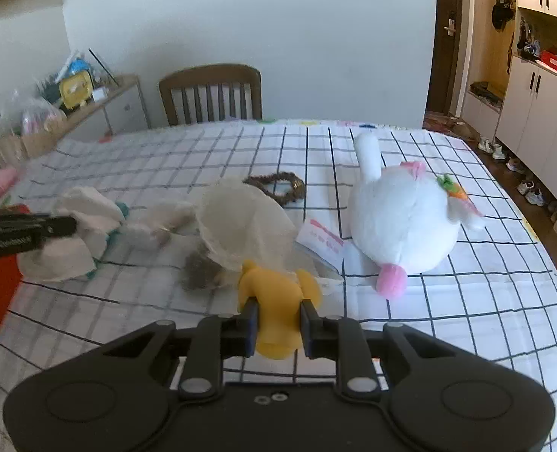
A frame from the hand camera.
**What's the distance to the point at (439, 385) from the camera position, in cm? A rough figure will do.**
5

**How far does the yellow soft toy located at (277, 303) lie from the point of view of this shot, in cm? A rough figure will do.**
13

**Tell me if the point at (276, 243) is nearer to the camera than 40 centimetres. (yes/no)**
yes

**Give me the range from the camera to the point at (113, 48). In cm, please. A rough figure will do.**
91

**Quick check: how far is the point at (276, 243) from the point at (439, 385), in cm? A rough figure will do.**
19

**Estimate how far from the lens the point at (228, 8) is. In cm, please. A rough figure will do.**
84

